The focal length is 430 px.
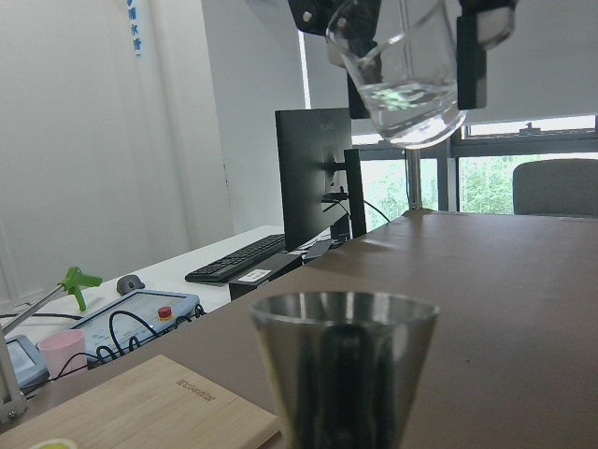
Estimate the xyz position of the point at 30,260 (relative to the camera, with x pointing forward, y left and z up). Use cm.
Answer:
(226.2, 140.4, -17.5)

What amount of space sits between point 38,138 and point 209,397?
7.471 ft

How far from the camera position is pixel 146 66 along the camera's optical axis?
2.394 meters

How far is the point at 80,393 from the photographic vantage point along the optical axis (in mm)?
555

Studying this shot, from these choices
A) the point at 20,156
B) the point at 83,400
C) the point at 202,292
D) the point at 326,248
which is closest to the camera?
the point at 83,400

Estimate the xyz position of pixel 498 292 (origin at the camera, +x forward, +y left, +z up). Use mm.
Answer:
(745, -341, -112)

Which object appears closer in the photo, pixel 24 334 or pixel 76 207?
pixel 24 334

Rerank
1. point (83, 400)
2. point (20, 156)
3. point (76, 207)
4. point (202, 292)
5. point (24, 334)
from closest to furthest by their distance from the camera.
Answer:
point (83, 400)
point (24, 334)
point (202, 292)
point (20, 156)
point (76, 207)

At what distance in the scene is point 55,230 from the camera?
2356 millimetres

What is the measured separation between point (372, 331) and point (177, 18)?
8.292 ft

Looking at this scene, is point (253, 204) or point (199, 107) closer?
point (199, 107)

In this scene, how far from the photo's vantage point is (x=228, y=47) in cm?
235.9

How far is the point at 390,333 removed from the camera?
0.154 metres

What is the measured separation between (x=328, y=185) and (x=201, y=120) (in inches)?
56.86

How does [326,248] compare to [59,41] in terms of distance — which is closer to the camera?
[326,248]

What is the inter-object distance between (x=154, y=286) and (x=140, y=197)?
5.382 feet

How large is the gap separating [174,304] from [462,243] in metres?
0.692

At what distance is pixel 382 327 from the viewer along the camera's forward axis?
0.151 meters

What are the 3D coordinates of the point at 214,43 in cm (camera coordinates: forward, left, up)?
(228.8, 44.8, 96.6)

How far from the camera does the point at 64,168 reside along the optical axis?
7.812 feet

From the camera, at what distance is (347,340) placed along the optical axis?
145mm

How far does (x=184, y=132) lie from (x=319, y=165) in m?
1.582

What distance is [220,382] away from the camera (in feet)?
1.841
